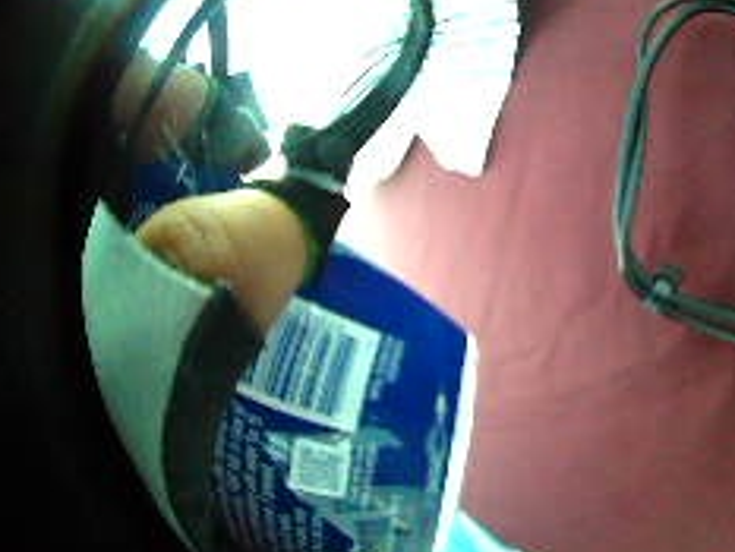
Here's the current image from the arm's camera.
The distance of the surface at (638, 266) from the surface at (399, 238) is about 19.0cm.
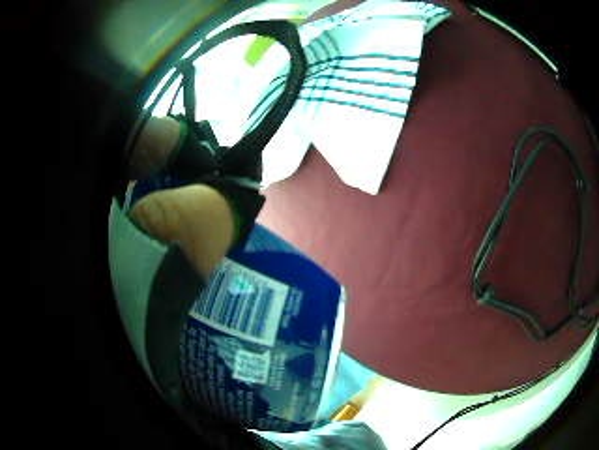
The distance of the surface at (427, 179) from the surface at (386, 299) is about 11.9cm.
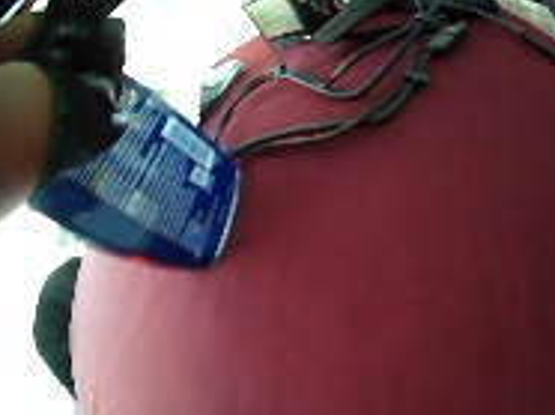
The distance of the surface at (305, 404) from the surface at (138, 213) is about 11.1cm.
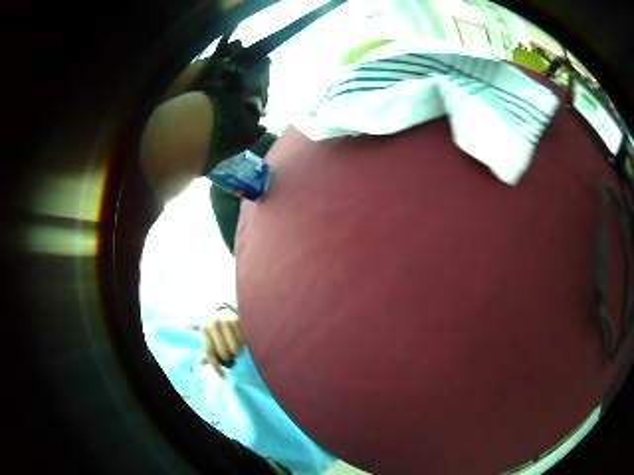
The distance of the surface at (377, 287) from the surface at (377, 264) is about 1.7cm.
